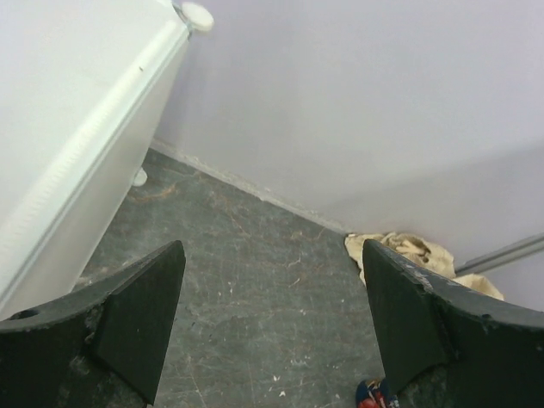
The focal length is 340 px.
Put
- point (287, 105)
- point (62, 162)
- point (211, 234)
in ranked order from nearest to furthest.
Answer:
point (62, 162) → point (287, 105) → point (211, 234)

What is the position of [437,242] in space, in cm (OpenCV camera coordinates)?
(40.2, 9.3, 80.5)

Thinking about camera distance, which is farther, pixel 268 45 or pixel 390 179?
pixel 390 179

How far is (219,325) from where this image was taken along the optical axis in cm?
52.4

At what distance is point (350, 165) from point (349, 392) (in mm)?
405

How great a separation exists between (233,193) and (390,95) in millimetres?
338

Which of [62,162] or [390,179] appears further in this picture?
[390,179]

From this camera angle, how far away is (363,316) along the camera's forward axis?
0.692 metres

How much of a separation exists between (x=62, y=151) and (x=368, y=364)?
2.075 feet

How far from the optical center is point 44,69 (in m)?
0.226

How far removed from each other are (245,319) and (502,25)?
0.545 metres

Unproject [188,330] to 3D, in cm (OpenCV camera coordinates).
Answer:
(-12.3, 18.7, 49.8)

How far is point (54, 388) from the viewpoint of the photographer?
6.5 cm

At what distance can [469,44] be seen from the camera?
1.403 ft

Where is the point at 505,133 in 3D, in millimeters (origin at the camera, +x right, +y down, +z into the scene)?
(378, -113, 531)

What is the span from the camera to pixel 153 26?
306 mm

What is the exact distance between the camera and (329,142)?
582 mm

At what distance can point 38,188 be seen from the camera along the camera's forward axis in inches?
7.38

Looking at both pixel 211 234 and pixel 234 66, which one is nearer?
pixel 234 66

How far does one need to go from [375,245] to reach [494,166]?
0.589 meters

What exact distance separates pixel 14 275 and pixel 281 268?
50.8 centimetres

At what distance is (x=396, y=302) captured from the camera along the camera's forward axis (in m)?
0.106

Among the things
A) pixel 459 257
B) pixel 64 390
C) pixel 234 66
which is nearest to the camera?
pixel 64 390
